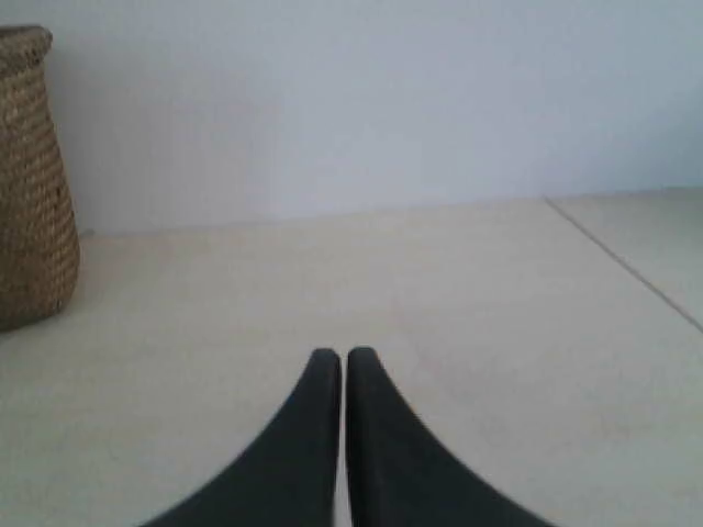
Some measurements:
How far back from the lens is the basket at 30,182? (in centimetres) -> 46.8 centimetres
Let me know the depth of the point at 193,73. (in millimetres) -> 591 millimetres
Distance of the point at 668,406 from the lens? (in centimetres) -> 39.0 centimetres
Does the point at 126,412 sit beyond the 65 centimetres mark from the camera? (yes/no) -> no
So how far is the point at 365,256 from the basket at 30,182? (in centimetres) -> 32.7 centimetres
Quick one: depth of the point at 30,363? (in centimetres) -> 45.4 centimetres
